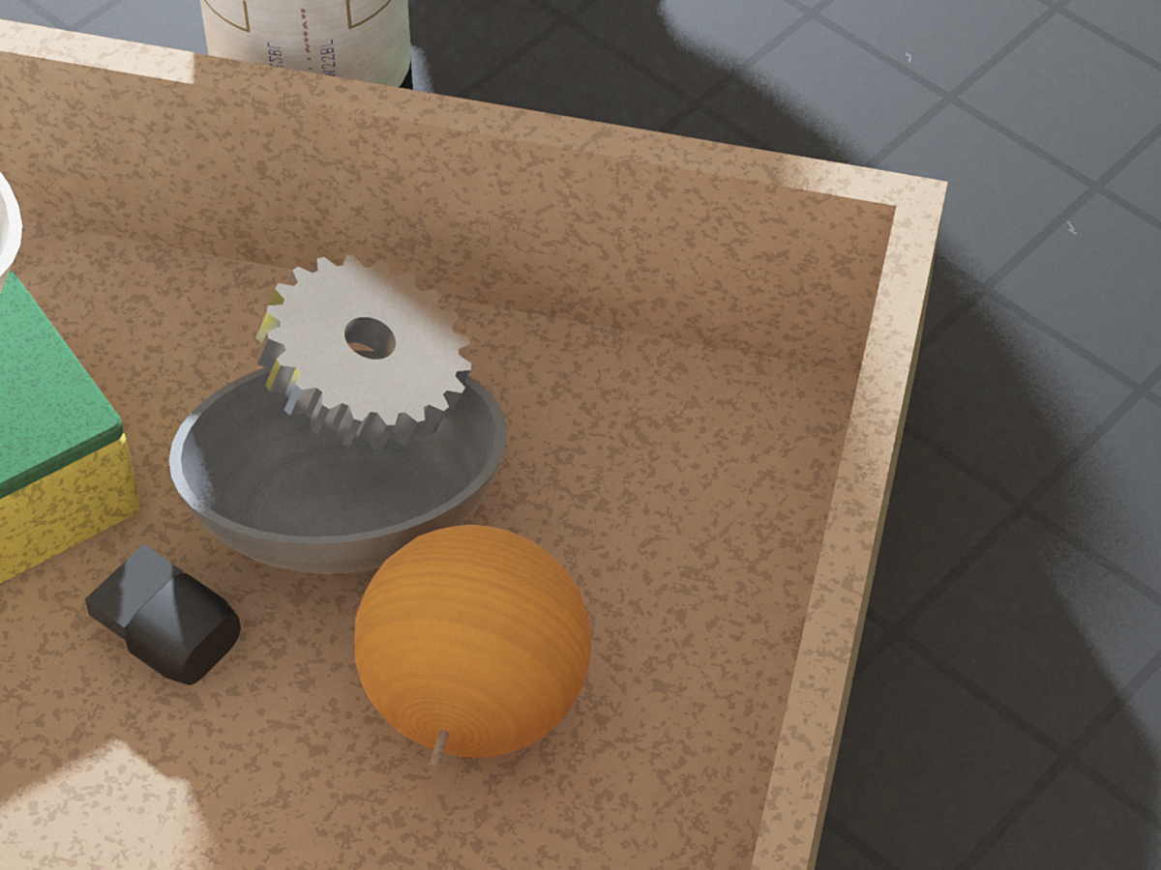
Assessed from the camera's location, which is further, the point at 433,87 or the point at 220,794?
the point at 433,87

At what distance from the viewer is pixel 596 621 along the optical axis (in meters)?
0.687

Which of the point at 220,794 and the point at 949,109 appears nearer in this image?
the point at 220,794

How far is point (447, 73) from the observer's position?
0.819 meters

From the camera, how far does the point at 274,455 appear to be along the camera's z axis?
0.714 meters

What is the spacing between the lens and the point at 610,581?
2.279 ft

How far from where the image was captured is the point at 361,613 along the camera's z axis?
2.094 feet

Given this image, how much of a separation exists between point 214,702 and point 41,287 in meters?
0.158

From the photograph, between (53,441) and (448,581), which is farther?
(53,441)

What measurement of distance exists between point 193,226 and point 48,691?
0.158 metres

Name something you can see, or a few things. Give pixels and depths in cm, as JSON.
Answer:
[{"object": "plug", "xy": [165, 617], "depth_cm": 66.7}]

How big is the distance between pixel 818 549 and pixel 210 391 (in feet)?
0.593

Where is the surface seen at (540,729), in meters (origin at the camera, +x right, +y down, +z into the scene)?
(-0.010, 0.073, 0.635)

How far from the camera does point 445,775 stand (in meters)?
0.657

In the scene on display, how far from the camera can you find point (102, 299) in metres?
0.756

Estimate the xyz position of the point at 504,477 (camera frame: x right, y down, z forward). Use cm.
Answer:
(-2.1, 1.2, 71.6)

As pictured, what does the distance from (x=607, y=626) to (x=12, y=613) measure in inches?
6.31

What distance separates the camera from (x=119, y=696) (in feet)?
2.204
